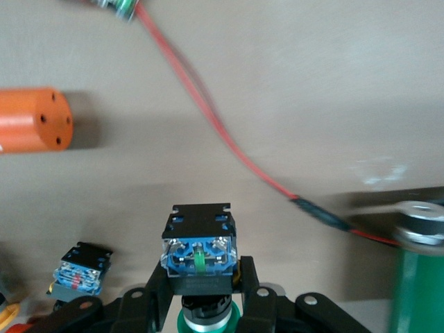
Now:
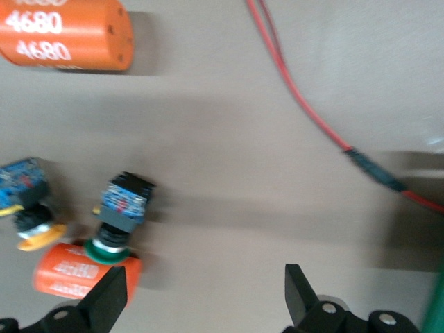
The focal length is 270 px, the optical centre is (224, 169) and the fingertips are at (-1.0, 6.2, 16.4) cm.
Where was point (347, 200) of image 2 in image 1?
[302, 244]
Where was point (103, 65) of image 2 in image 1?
[40, 150]
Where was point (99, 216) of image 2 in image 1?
[53, 295]
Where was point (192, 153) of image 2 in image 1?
[145, 217]
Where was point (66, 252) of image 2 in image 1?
out of view
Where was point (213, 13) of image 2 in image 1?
[148, 86]
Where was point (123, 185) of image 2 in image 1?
[75, 261]
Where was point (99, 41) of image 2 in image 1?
[30, 131]
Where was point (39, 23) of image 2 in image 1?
out of view
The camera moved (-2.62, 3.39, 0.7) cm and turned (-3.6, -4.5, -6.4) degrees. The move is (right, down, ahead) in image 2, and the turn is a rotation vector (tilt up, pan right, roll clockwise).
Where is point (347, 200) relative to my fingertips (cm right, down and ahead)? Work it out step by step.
Same point in image 1: (302, 244)
Lens distortion: small
With the camera's turn undone = (302, 244) rotated by (3.6, 4.5, 6.4) degrees = (316, 237)
Disparity in y = 237 - 200 = 37 px
Pixels from centre = 237 - 169 = 68 px
Depth = (focal length * move down - pixels from centre * move ahead) / disparity = (270 * 3.39 - 68 * 0.7) / 37 = (915.3 - 47.6) / 37 = 867.7 / 37 = 23.5 cm
Right of the camera = (x - centre x) * depth / focal length = (347 - 224) * 23.5 / 270 = 10.7 cm
Down from the camera = (y - centre y) * depth / focal length = (200 - 169) * 23.5 / 270 = 2.7 cm
From the fingertips = (right, down, depth) - fingertips = (10.7, 2.7, 23.5) - (-1.0, 6.2, 16.4) = (11.7, -3.5, 7.1) cm
If I closed now, would that point be between the fingertips? no
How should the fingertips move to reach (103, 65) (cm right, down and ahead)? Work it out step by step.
Same point in image 1: (40, 150)
Lens distortion: small
With the camera's turn undone = (40, 150) rotated by (3.6, 4.5, 6.4) degrees = (72, 116)
Disparity in y = 116 - 65 = 51 px
Pixels from centre = 116 - 169 = -53 px
Depth = (focal length * move down - pixels from centre * move ahead) / disparity = (270 * 3.39 - (-53) * 0.7) / 51 = (915.3 - (-37.1)) / 51 = 952.4 / 51 = 18.7 cm
Right of the camera = (x - centre x) * depth / focal length = (103 - 224) * 18.7 / 270 = -8.4 cm
Down from the camera = (y - centre y) * depth / focal length = (65 - 169) * 18.7 / 270 = -7.2 cm
From the fingertips = (right, down, depth) - fingertips = (-8.4, -7.2, 18.7) - (-1.0, 6.2, 16.4) = (-7.4, -13.4, 2.3) cm
If I closed now, would that point be between the fingertips? no
